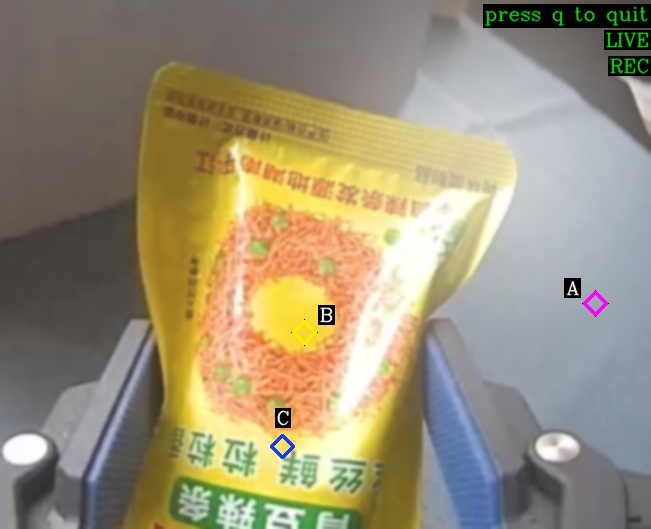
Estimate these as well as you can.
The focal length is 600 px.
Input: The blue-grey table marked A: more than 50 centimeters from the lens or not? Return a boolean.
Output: false
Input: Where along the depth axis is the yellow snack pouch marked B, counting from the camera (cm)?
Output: 11 centimeters
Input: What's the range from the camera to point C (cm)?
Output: 11 centimeters
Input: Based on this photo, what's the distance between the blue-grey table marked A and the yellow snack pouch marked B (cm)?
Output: 27 centimeters
